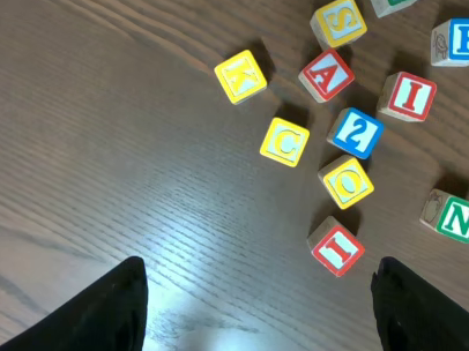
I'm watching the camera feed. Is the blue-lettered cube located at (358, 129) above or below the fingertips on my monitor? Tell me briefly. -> The blue-lettered cube located at (358, 129) appears above the fingertips in the photo.
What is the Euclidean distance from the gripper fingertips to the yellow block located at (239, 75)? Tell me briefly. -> Around 20.0 centimetres to the yellow block located at (239, 75).
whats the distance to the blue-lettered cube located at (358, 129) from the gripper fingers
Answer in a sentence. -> That's about 20.3 centimetres.
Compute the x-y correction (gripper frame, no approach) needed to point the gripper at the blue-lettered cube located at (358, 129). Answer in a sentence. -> The alignment correction needed for the blue-lettered cube located at (358, 129) in the gripper's own frame is 7.5 centimetres to the right and 3.8 centimetres down.
